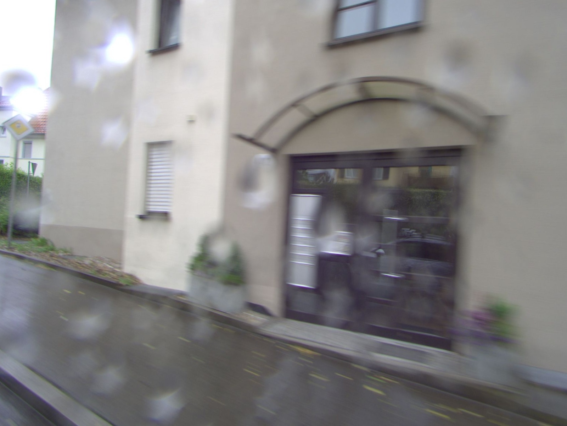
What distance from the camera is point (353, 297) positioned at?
26.5 ft

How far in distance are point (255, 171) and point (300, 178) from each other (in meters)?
0.66

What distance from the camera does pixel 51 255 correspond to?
23.4 ft

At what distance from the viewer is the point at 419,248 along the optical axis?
9.38 metres

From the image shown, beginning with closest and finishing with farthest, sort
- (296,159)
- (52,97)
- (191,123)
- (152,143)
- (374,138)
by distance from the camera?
(374,138), (296,159), (191,123), (152,143), (52,97)

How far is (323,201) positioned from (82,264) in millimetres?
4746

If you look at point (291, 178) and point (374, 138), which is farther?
point (291, 178)

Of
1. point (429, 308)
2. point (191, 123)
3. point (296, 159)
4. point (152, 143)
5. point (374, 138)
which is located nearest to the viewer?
point (374, 138)

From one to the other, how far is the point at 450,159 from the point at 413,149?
407 millimetres

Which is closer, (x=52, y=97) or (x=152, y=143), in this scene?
(x=152, y=143)

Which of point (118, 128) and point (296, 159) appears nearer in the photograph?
point (296, 159)

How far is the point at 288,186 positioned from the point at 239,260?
1179 millimetres

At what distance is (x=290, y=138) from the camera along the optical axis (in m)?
4.67

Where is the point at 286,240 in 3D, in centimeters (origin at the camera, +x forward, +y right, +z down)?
(478, 3, 36)

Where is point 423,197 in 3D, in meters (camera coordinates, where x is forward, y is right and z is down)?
(9.42, 3.71, -0.39)

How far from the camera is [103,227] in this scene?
7.13m

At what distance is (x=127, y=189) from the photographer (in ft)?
22.6

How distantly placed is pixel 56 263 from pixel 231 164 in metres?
3.95

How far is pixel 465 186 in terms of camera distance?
3.89 metres

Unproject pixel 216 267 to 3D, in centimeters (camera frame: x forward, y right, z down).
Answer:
(500, -97, 76)

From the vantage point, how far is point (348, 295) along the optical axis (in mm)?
7758

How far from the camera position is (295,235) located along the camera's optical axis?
4.64 meters

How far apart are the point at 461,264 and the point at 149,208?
15.9 ft
